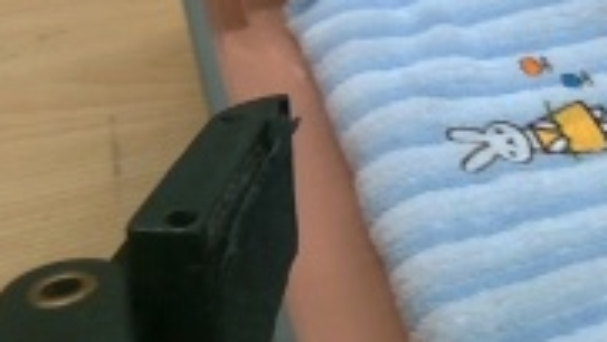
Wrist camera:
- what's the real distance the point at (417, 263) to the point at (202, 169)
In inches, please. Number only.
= 5.7
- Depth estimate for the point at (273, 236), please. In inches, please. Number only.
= 3.6
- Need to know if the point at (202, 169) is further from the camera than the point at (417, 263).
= No.
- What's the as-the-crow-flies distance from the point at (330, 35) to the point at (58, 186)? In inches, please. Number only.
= 4.4
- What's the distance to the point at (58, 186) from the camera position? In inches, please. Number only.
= 10.8
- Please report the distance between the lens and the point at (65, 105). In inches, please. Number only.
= 11.7
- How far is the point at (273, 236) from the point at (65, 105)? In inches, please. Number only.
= 8.9
